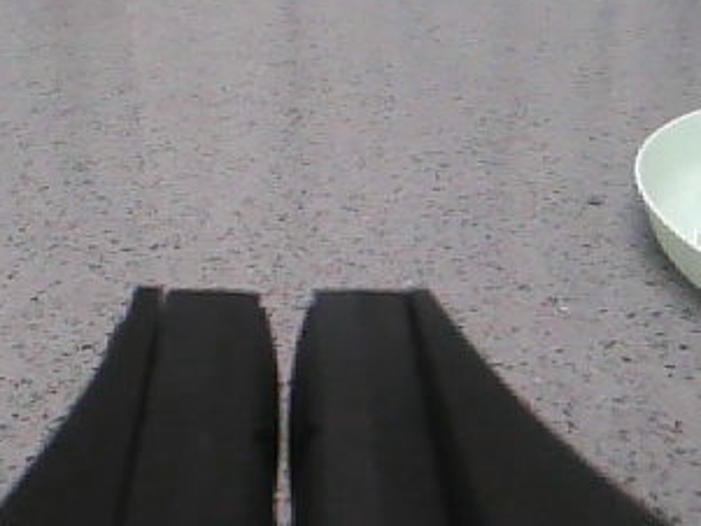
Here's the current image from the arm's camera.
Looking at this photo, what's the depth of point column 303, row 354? 10.8 cm.
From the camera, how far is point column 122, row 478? 8.4 cm.
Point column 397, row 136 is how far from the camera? 45.4 cm.
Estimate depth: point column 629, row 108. 48.2 cm.
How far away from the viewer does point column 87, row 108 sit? 48.2 cm.
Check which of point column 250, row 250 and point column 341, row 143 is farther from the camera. Point column 341, row 143.
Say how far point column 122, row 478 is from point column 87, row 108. 41.7 cm.
